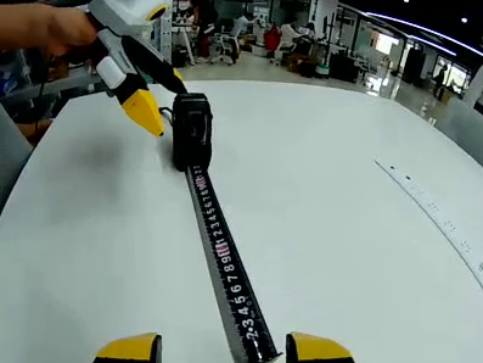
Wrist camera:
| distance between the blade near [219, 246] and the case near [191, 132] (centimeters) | 14.4 |
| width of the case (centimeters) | 4.6 |
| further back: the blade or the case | case |
